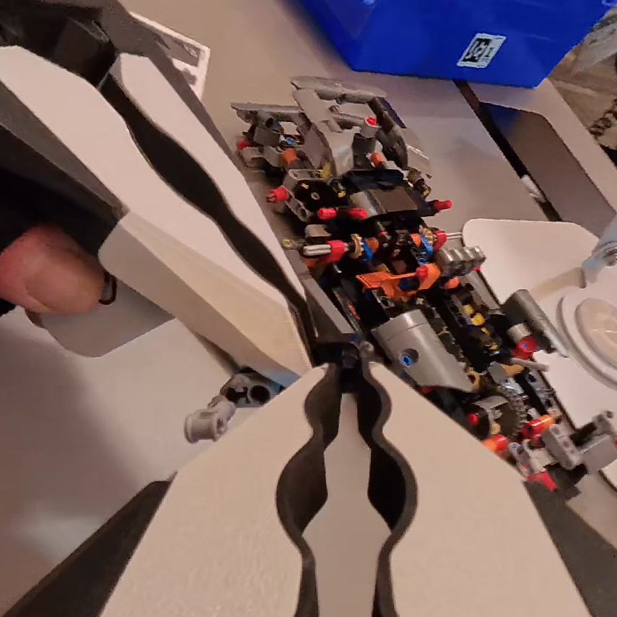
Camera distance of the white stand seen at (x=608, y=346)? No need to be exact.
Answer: Looks like 0.39 metres.
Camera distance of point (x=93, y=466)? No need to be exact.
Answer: Looks like 0.22 metres.
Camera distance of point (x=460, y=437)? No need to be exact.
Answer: Looks like 0.10 metres.
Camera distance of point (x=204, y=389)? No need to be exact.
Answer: Looks like 0.26 metres.
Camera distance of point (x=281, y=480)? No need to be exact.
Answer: Looks like 0.09 metres.
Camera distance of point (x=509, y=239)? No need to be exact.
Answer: Looks like 0.44 metres.
